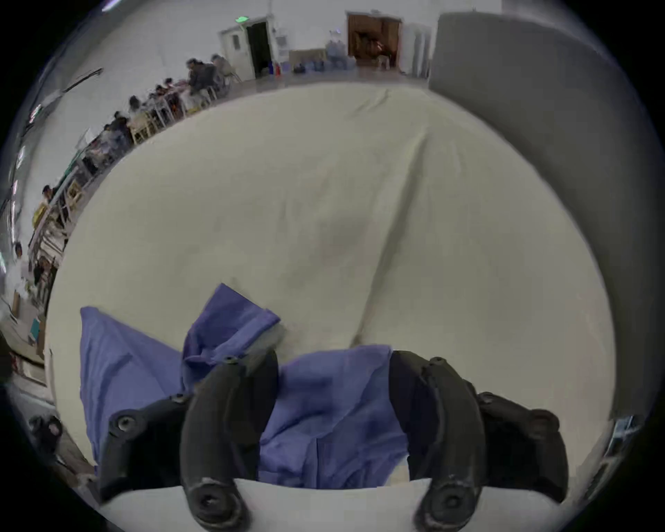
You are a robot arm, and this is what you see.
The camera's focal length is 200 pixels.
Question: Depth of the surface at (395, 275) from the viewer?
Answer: Depth: 18.8 centimeters.

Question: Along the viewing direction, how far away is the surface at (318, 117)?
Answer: Depth: 37.2 centimeters.

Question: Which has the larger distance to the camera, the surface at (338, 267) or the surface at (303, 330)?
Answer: Farther: the surface at (338, 267)

